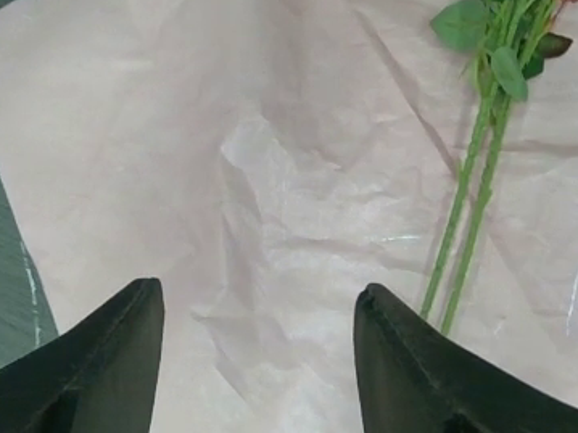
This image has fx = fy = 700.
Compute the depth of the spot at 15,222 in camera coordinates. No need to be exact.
Roughly 47 cm
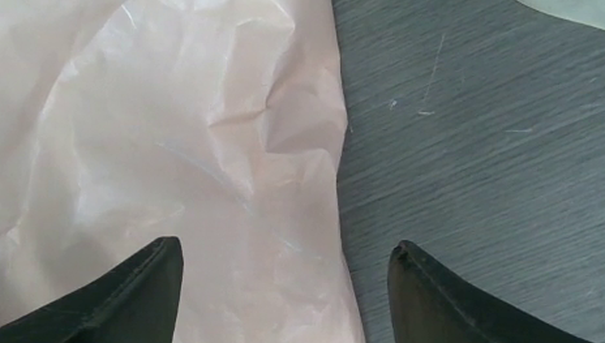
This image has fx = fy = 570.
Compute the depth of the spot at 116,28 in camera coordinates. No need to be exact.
Roughly 26 cm
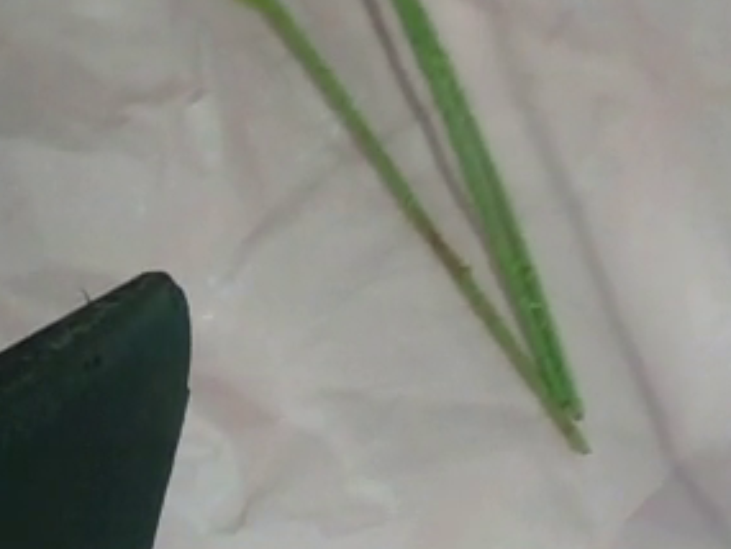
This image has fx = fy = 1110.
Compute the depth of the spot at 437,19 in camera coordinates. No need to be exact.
Roughly 37 cm
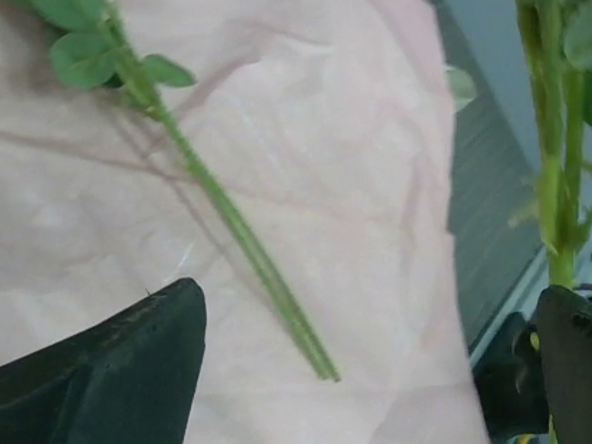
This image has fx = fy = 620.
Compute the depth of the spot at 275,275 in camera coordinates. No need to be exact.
Roughly 45 cm
